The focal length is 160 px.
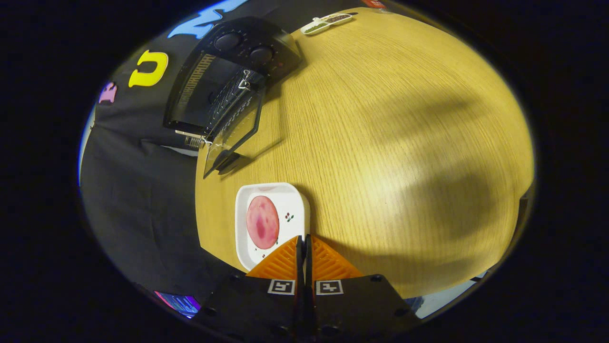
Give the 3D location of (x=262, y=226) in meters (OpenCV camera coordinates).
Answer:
(-0.060, 0.074, 0.190)

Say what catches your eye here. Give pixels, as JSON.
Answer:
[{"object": "wire rack", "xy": [233, 97]}, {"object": "white square plate", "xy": [294, 200]}, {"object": "small white dish", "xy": [323, 26]}, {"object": "black toaster oven", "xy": [238, 52]}]

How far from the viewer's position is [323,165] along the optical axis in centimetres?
15.5

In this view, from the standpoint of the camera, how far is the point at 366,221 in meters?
0.124

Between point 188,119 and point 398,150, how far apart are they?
45.1 centimetres

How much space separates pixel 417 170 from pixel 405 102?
6.7 cm

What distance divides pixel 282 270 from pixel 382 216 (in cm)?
9.1

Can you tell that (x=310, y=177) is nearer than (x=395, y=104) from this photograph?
No

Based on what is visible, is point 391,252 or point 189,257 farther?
point 189,257

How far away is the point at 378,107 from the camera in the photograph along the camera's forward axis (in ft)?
0.378

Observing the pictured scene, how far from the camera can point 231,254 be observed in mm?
290

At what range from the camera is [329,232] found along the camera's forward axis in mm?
147

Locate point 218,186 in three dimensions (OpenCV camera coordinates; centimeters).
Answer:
(-24.3, 2.5, 37.0)

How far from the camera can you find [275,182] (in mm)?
206

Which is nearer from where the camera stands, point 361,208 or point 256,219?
point 361,208

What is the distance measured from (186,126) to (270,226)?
362mm

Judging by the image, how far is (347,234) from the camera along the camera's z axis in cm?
13.5

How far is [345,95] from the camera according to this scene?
0.137 meters
